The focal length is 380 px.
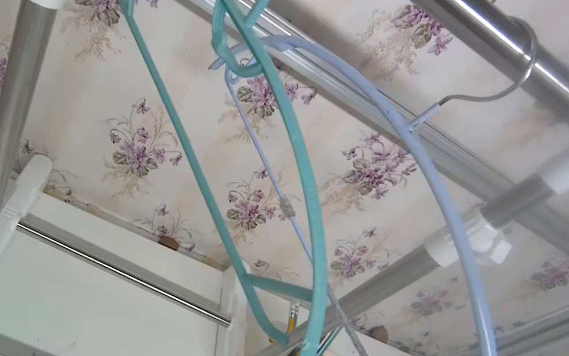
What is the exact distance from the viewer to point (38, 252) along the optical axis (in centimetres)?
47.5

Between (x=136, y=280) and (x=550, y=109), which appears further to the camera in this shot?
(x=136, y=280)

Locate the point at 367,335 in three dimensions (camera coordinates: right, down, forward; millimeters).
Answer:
(171, 325, 901)

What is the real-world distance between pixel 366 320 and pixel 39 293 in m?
0.679

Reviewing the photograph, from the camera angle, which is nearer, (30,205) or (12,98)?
(12,98)

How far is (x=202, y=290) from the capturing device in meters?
0.635

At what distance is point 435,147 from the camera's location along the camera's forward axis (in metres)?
0.557

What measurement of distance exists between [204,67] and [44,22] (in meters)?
0.283

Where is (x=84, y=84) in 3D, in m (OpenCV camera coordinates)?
(-0.276, -0.121, 0.486)

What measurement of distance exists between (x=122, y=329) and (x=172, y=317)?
0.271ft

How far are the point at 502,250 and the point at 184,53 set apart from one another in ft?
1.270

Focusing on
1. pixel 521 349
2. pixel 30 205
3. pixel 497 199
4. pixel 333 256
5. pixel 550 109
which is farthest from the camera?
pixel 521 349

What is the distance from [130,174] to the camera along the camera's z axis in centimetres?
58.0

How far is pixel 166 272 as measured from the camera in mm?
607

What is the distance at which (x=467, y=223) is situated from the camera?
13.58 inches

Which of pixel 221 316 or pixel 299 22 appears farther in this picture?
pixel 221 316

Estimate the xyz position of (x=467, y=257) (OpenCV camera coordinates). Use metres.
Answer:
(0.114, 0.049, 0.281)

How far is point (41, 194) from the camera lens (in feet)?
1.742

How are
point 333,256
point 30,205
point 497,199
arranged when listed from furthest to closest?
point 333,256 > point 30,205 > point 497,199

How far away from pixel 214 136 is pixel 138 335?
0.948 ft

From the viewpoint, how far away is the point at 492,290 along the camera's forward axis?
85.9 centimetres

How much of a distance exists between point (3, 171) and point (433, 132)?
50.0 centimetres

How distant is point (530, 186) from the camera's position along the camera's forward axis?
12.96 inches
